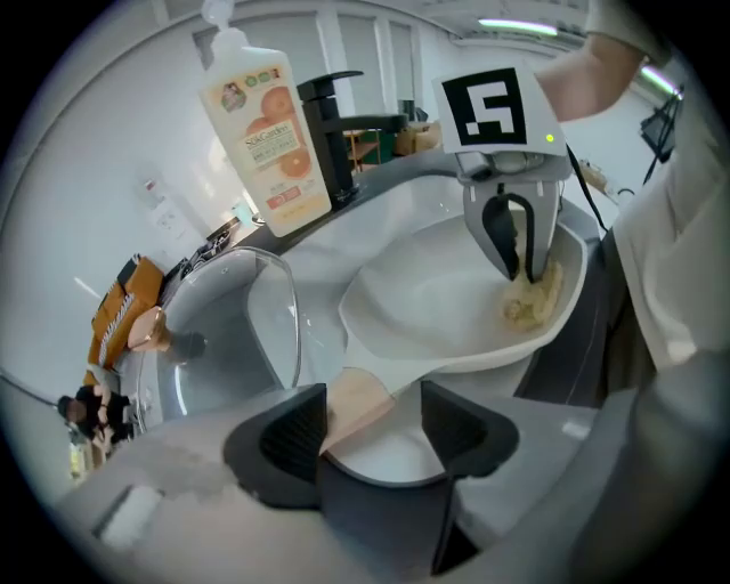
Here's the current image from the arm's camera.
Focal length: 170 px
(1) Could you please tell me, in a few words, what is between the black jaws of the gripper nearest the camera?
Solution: The pan's wood-coloured handle
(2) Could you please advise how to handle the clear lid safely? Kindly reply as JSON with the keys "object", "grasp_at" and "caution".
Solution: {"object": "clear lid", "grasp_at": "the knob on top", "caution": "grip it firmly and set it down gently, as it may be breakable"}
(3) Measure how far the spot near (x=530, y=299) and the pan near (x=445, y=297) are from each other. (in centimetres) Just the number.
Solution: 14.4
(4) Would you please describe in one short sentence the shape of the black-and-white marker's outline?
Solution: The marker is roughly square.
